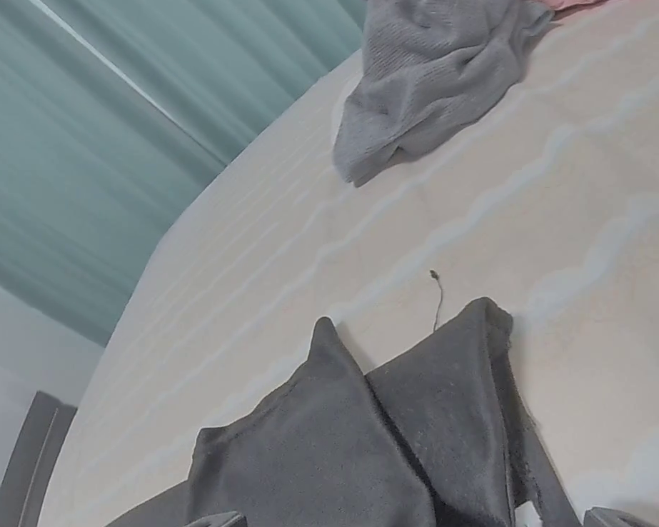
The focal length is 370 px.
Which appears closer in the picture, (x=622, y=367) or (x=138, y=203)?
(x=622, y=367)

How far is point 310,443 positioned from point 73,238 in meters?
2.256

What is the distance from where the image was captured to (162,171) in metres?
1.673

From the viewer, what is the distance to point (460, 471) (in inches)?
4.16

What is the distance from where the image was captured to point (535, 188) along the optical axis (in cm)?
17.9

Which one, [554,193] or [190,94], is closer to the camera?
[554,193]

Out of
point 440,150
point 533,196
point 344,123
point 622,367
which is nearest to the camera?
point 622,367

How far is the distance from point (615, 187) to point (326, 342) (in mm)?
172

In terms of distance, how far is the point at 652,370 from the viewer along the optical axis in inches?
3.41

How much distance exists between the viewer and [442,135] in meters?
0.282

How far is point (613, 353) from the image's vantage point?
101 millimetres

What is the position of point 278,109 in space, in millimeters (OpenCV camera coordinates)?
(-216, -615, 1487)

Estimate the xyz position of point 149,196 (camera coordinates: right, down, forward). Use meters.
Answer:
(-0.862, -0.334, 1.756)

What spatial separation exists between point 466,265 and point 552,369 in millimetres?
77

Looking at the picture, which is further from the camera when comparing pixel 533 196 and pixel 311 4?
pixel 311 4

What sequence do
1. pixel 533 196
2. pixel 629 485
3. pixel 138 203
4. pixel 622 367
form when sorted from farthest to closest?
pixel 138 203 > pixel 533 196 > pixel 622 367 > pixel 629 485

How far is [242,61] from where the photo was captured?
139.1cm

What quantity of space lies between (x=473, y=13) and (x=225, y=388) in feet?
1.151

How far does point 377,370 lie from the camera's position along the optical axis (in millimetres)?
170

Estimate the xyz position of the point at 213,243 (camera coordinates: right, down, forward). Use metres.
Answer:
(-0.197, -0.036, 0.635)

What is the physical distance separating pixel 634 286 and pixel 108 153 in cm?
196.9

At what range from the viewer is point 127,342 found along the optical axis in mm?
763

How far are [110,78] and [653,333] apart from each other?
73.72 inches
